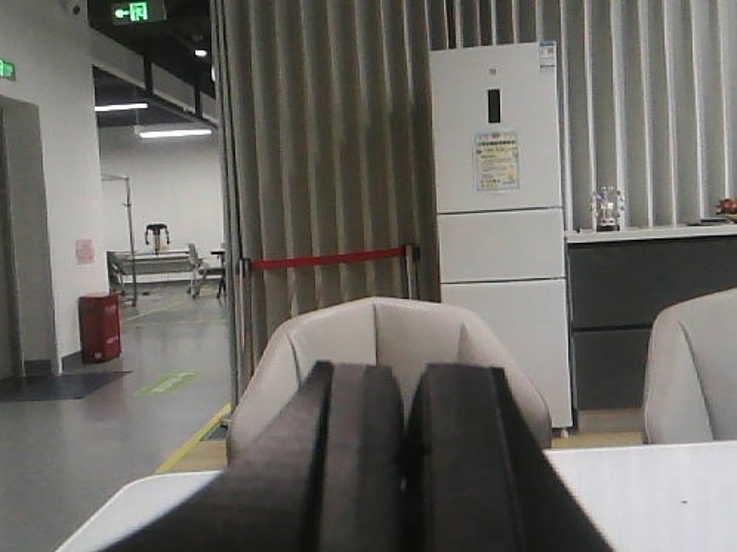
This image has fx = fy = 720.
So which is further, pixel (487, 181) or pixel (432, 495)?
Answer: pixel (487, 181)
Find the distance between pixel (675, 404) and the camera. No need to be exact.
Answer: 103 cm
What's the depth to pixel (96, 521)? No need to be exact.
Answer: 73 cm
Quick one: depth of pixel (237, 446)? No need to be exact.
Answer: 109 cm
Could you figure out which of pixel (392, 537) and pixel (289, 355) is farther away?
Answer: pixel (289, 355)
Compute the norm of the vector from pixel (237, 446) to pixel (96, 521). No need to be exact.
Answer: 37 cm
